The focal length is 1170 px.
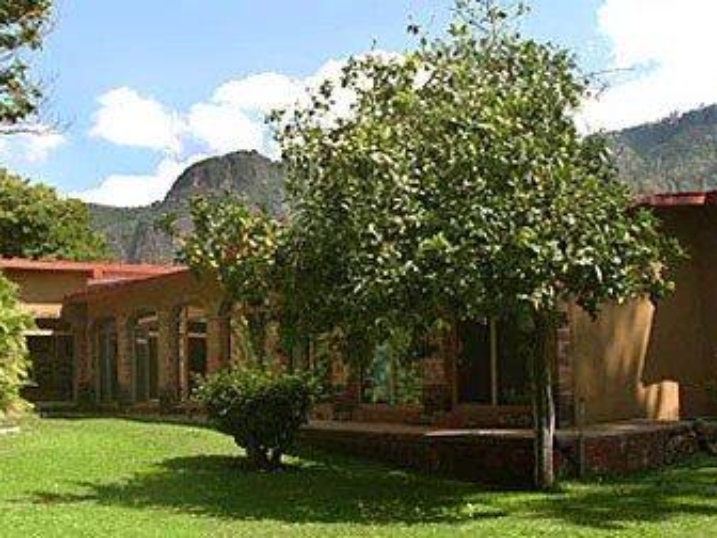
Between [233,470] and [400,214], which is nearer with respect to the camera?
[400,214]

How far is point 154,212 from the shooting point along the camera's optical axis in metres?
53.3

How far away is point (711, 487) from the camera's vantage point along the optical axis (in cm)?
1103

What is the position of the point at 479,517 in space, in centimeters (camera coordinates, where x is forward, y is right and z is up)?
(997, 102, -211)

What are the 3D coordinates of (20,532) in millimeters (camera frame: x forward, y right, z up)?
(9148, -2636, -2054)

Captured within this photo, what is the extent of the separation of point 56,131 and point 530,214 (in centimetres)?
1423

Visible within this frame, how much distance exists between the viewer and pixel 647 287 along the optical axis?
35.6 ft

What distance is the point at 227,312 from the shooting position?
1916cm

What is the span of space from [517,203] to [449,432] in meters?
4.34

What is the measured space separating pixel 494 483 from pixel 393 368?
3720mm

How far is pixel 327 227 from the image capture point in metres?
10.5

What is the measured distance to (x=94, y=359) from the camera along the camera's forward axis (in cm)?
2503

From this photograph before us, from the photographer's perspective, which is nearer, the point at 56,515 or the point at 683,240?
the point at 56,515

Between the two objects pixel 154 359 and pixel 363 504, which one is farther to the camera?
pixel 154 359

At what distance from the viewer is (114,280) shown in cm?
2397

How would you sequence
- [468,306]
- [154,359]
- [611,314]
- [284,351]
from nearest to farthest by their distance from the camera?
[468,306]
[284,351]
[611,314]
[154,359]

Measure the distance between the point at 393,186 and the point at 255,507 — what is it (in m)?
3.19

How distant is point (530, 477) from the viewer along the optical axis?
11964 mm

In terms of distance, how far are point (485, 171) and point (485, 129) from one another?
1.21ft

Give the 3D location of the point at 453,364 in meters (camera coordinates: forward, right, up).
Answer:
(15.00, 1.21, -1.21)

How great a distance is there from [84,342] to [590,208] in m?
17.1

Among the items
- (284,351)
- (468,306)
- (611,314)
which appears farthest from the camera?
(611,314)

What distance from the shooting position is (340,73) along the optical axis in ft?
37.3
